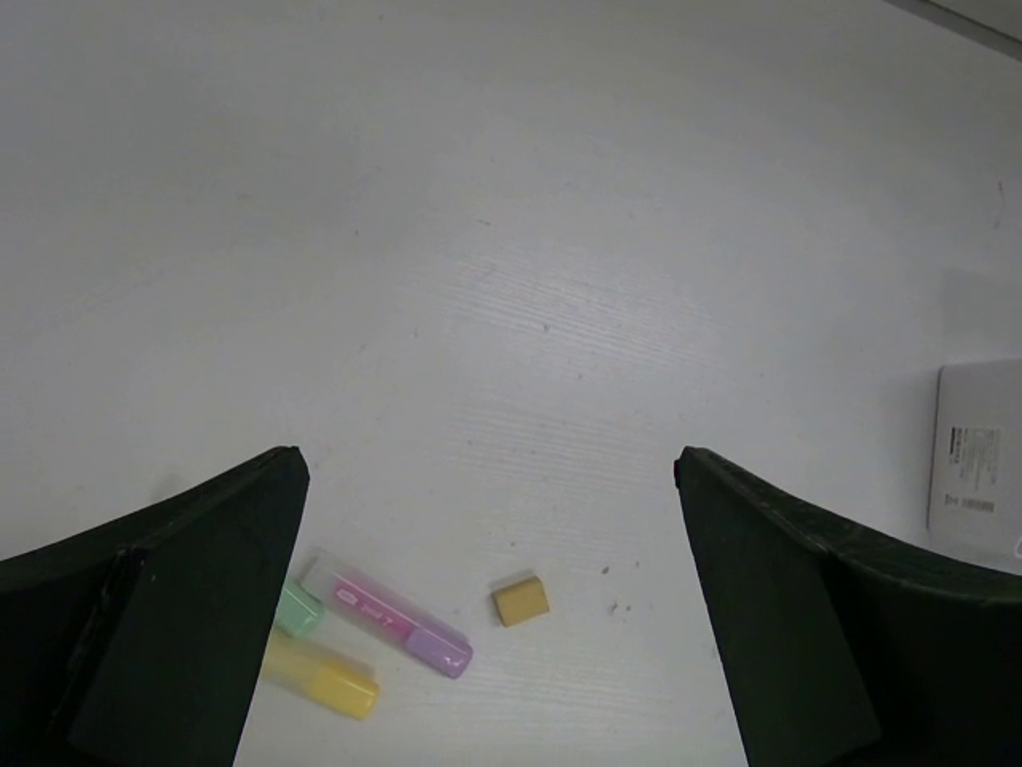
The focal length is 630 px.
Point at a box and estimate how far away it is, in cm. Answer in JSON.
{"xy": [974, 520], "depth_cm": 47.3}
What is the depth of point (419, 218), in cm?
40.8
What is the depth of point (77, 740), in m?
0.075
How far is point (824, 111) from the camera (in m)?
0.491
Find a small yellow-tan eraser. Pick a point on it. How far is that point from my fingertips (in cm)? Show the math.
Where the fingertips would meet: pixel (491, 460), depth ≈ 14.9 cm
Small yellow-tan eraser: pixel (519, 603), depth ≈ 40.9 cm
Ahead = object depth - fingertip depth = 40.9 - 14.9 = 26.0 cm
Right of the fingertips ≈ 0.9 cm
Down from the fingertips ≈ 12.2 cm
Straight-line distance = √(ahead² + right² + down²) = √(26.0² + 0.9² + 12.2²) = 28.7 cm
